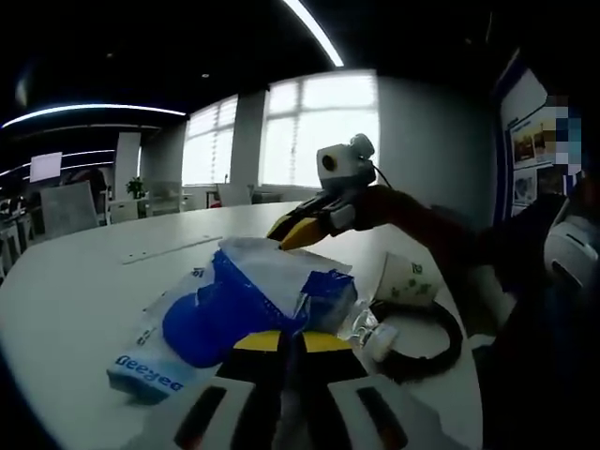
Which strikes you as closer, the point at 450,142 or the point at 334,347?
the point at 334,347

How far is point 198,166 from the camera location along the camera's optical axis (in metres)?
3.825

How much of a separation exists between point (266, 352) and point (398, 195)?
270 millimetres

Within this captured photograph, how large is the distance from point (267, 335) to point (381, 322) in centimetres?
17.5

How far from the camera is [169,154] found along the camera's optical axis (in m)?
4.170

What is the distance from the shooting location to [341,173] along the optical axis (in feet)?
0.869

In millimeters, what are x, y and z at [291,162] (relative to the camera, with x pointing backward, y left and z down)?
(-2746, 88, -1106)

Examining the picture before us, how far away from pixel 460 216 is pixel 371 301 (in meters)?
2.292

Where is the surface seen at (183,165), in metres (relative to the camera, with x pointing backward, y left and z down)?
(-4.136, 2.847, -1.830)

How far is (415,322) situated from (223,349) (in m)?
0.227

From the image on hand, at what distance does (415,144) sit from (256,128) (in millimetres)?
2417

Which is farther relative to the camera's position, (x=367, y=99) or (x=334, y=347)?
(x=367, y=99)

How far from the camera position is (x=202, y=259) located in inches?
14.90

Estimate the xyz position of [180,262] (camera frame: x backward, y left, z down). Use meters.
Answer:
(-0.352, 0.237, 0.047)

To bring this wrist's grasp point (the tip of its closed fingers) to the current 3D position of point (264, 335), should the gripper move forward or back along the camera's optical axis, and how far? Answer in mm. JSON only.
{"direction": "back", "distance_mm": 24}

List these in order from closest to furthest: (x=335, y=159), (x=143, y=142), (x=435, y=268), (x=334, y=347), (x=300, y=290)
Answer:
(x=334, y=347) < (x=300, y=290) < (x=335, y=159) < (x=435, y=268) < (x=143, y=142)

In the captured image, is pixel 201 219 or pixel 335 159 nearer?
pixel 335 159

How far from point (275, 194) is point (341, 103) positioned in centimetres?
161.4

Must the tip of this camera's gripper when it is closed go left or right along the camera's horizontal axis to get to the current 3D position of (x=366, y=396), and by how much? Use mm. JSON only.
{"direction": "right", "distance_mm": 26}

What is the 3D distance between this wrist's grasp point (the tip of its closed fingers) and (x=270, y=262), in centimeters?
4.9

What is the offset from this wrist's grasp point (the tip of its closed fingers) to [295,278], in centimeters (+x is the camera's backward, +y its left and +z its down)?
(-1.2, -0.2, -2.2)

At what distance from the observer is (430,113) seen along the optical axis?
5.253 ft

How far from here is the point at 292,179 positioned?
279.0 centimetres

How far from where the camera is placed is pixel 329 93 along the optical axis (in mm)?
2216

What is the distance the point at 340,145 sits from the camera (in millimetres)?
249

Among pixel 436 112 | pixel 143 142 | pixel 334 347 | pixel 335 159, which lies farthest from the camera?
pixel 143 142

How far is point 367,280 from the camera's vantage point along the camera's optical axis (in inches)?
13.29
